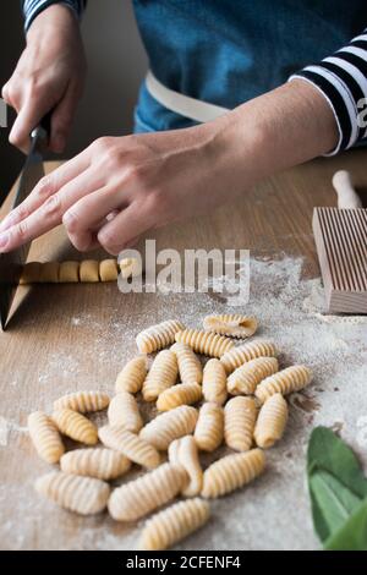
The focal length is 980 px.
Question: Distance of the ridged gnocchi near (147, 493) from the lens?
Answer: 49.3 centimetres

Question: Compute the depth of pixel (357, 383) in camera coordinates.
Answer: 56.2 centimetres

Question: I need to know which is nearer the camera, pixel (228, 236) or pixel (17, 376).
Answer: pixel (17, 376)

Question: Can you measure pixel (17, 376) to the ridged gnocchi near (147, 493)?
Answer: 11.9 centimetres

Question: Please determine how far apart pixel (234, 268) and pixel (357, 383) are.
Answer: 13.6 centimetres

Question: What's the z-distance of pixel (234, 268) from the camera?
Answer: 66.0 centimetres

